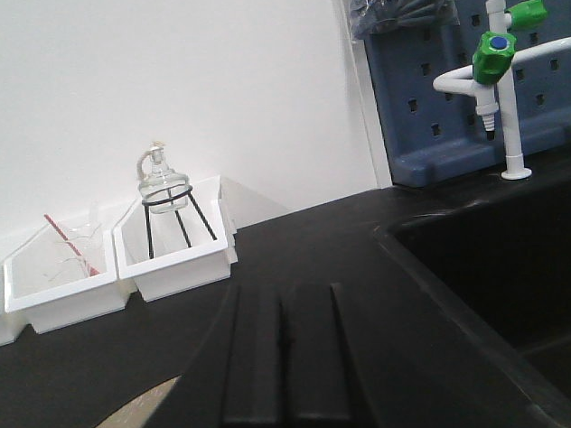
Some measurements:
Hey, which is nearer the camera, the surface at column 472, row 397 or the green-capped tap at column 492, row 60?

The surface at column 472, row 397.

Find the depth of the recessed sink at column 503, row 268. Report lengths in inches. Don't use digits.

Twenty-eight inches.

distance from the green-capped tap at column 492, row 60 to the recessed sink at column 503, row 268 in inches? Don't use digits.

Fourteen inches.

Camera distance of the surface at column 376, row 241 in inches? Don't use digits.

Twenty-five inches.

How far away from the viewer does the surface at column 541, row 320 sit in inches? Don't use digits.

Twenty-nine inches.

